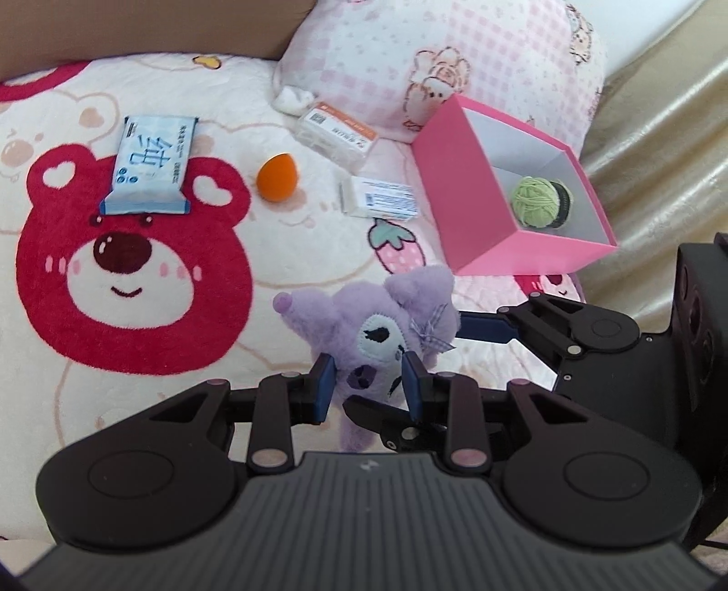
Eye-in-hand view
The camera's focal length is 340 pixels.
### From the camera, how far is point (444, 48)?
Roughly 0.372 m

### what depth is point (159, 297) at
Roughly 0.233 m

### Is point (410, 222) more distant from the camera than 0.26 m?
Yes

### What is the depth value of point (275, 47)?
Roughly 0.369 m

